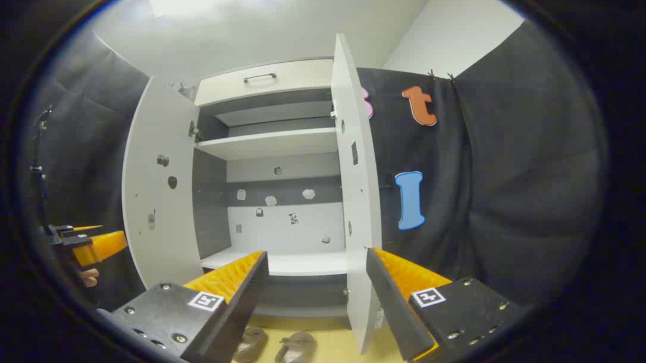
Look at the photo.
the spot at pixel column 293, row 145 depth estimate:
0.685 m
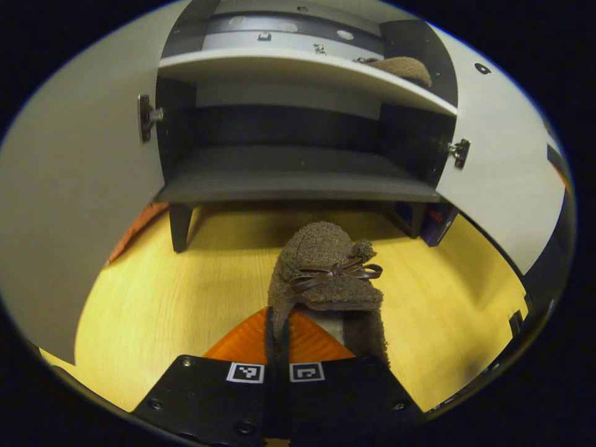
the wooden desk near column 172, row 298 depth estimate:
0.205 m
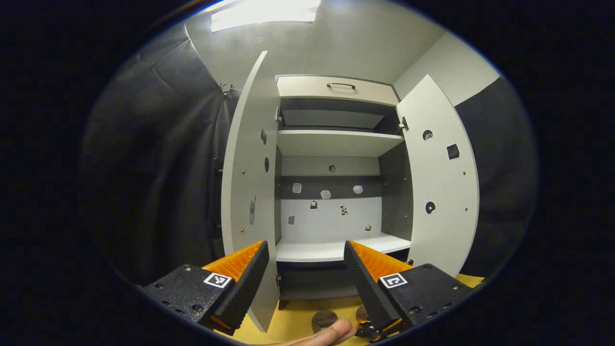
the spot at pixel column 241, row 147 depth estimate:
0.207 m
